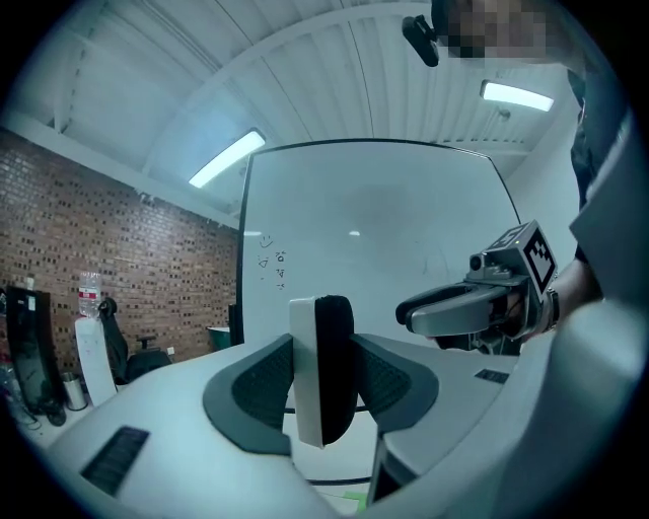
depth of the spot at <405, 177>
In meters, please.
0.45 m.

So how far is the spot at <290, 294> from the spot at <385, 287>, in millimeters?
251 mm.

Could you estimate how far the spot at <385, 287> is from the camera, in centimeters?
38 cm.

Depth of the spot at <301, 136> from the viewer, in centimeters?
159 cm.

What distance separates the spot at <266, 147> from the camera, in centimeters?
167 cm.

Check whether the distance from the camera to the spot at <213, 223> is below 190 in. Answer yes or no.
Yes.

